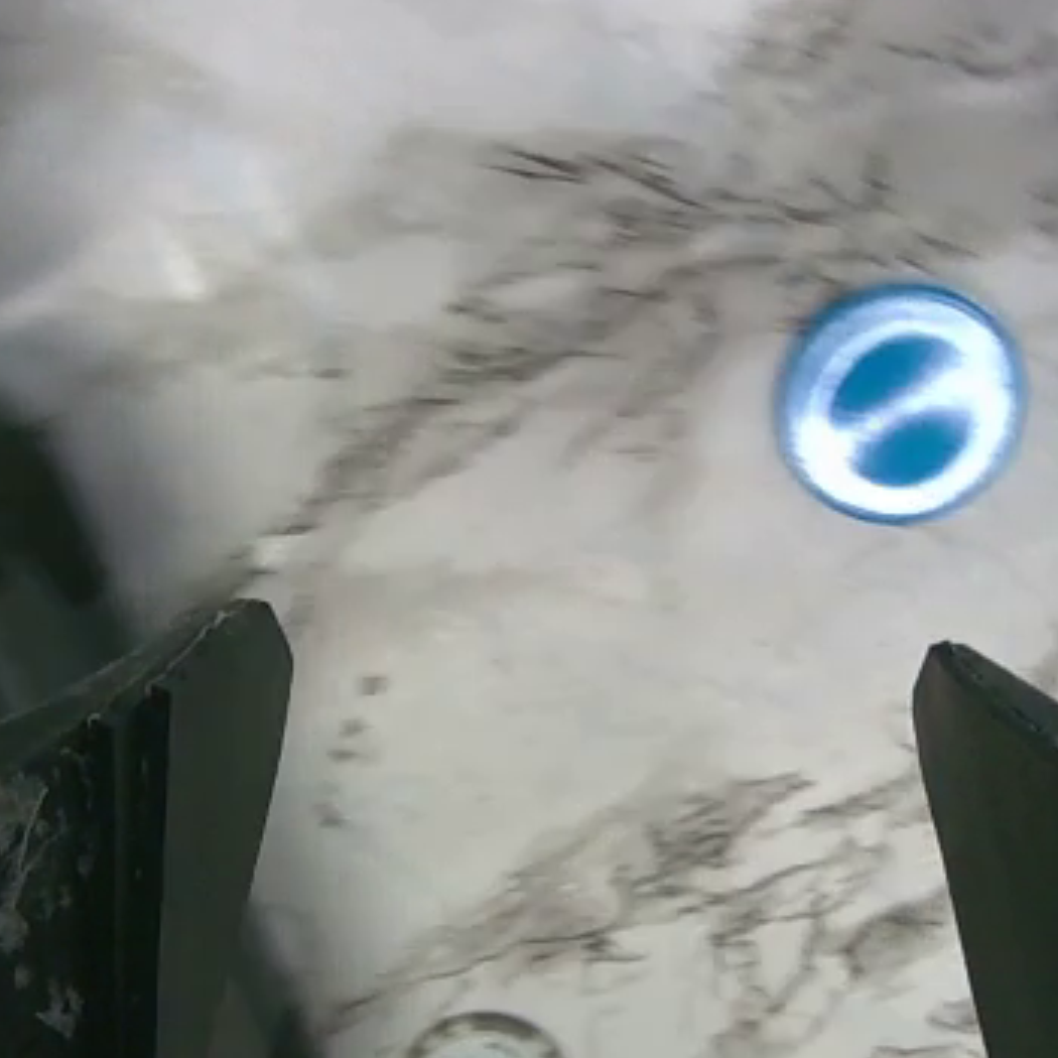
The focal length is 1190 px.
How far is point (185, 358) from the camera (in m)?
0.238
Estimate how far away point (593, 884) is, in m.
0.283
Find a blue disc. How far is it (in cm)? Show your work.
Location: (902, 391)
Edge pixels: (778, 403), (1023, 403)
Span in the image = 1023 − 778 = 245 px
Physical span ≈ 5.2 cm
Depth = focal length × physical span ÷ span in the image = 1190 × 5.2 ÷ 245 = 25.3 cm
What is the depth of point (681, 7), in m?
0.221
